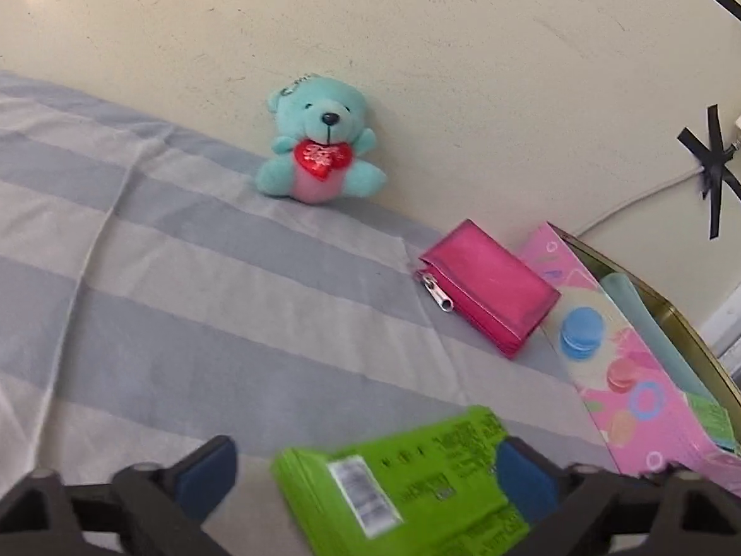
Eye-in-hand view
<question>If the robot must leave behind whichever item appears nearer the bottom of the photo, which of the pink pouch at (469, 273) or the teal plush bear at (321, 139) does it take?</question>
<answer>the teal plush bear</answer>
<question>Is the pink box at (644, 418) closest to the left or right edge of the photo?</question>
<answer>right</answer>
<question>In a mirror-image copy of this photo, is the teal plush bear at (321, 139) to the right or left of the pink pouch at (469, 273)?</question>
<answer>right</answer>
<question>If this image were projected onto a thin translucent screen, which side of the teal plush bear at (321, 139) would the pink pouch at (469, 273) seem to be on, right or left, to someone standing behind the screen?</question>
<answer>left</answer>
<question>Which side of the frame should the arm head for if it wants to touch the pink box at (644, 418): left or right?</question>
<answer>right</answer>
